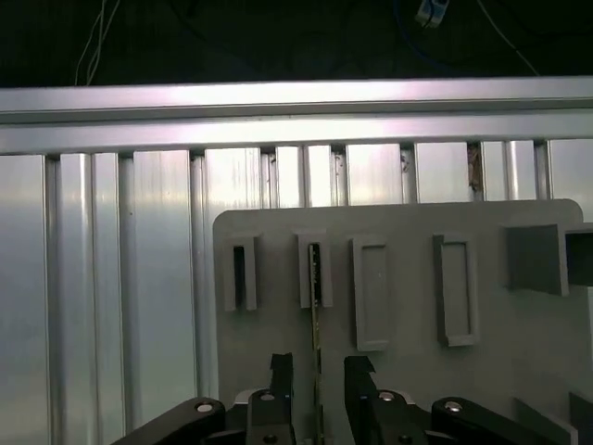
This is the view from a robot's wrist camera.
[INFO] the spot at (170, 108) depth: 0.206 m
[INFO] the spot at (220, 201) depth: 0.206 m
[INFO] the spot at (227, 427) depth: 0.108 m
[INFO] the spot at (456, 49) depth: 1.061 m
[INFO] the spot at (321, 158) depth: 0.210 m
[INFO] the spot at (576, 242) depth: 0.193 m
